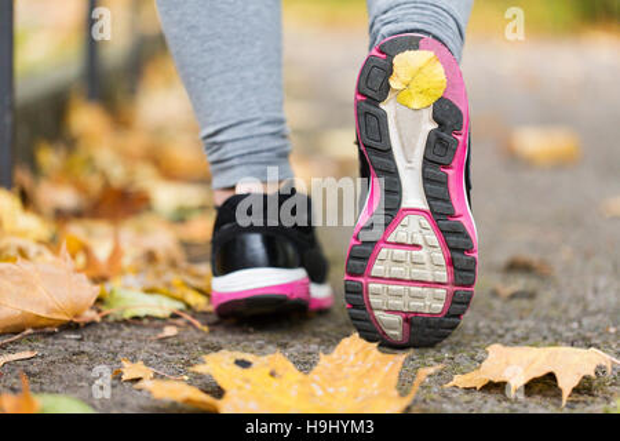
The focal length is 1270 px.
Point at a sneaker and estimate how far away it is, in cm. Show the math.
Position in the image: (411, 208)
Endpoints: (411, 346), (414, 35)
Size in the image = sqrt((414 - 411)^2 + (346 - 35)^2) = 311 px
Physical size ≈ 22.8 cm
Depth = focal length * physical size / size in the image = 1270 * 22.8 / 311 = 93.1 cm
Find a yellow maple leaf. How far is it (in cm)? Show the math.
Position in the image: (298, 387)
Endpoints: (141, 387), (436, 368)
Size in the image = sqrt((436 - 141)^2 + (387 - 368)^2) = 296 px
Physical size ≈ 19.3 cm
Depth = focal length * physical size / size in the image = 1270 * 19.3 / 296 = 82.8 cm
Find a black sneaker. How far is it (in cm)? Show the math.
Position in the image: (267, 257)
Endpoints: (251, 193), (281, 310)
Size in the image = sqrt((281 - 251)^2 + (310 - 193)^2) = 121 px
Physical size ≈ 9.5 cm
Depth = focal length * physical size / size in the image = 1270 * 9.5 / 121 = 99.7 cm
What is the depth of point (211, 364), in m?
0.84
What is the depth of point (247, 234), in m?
0.99
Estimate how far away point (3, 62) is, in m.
1.19
